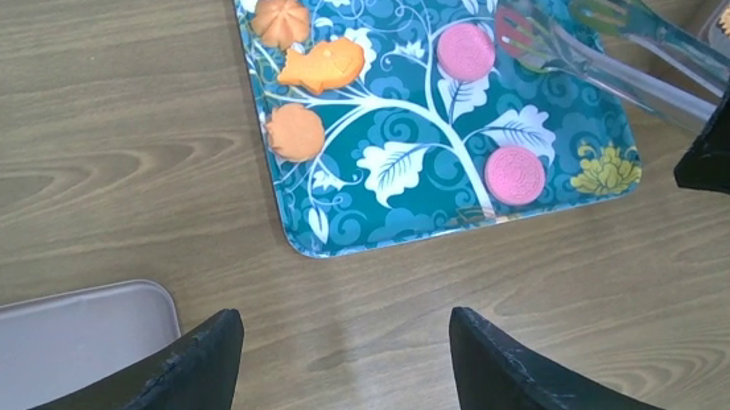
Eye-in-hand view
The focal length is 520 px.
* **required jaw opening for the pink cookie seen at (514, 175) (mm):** 44
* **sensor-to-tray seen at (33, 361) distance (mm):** 309
